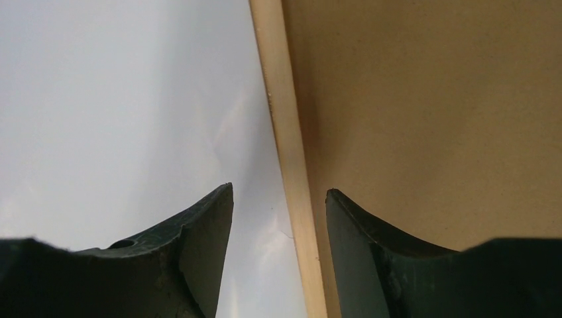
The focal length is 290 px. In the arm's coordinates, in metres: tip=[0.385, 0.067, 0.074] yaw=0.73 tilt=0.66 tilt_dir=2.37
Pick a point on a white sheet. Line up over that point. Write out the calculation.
White sheet: at (135, 122)
Going straight down, the gripper lands at: (282, 165)
Offset right in the picture ≈ -0.108 m
Offset up in the picture ≈ 0.029 m
Picture right, in the arm's axes = (cos(yaw), sin(yaw)) = (cos(0.73), sin(0.73)) = (0.745, 0.667)
Picture up, in the arm's axes = (-sin(yaw), cos(yaw)) = (-0.667, 0.745)
Move = offset right · picture right + offset up · picture up = -0.108 · (0.745, 0.667) + 0.029 · (-0.667, 0.745) = (-0.100, -0.050) m
Goal = tip + move = (0.385, 0.067) + (-0.100, -0.050) = (0.285, 0.017) m
Distance to move = √((-0.100)² + (-0.050)²) = 0.112 m
Lined up before moving (within 0.02 m)? 0.112 ≥ 0.02, so no
